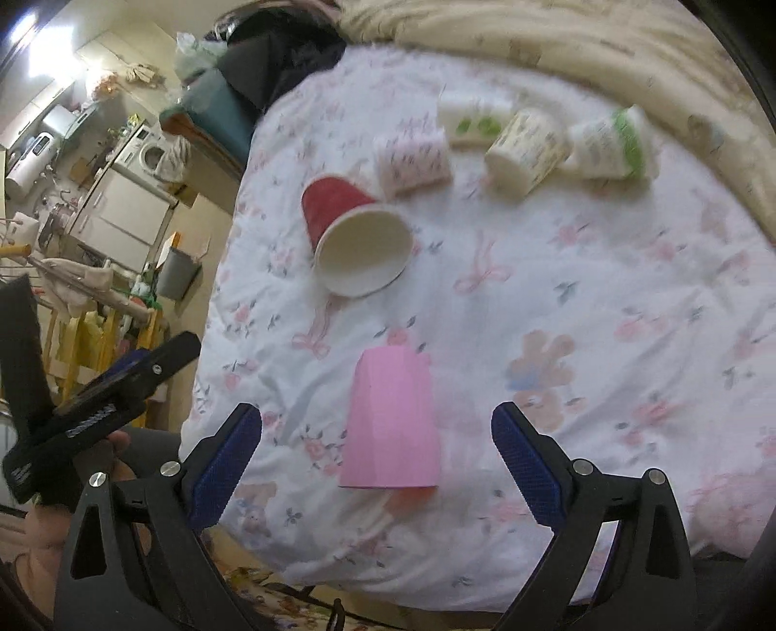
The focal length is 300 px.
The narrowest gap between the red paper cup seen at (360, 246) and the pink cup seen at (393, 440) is 7.1 centimetres.
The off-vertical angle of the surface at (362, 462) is 64 deg.
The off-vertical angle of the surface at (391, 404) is 59 deg.
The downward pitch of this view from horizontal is 56 deg.
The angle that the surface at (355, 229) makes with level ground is 79 deg.
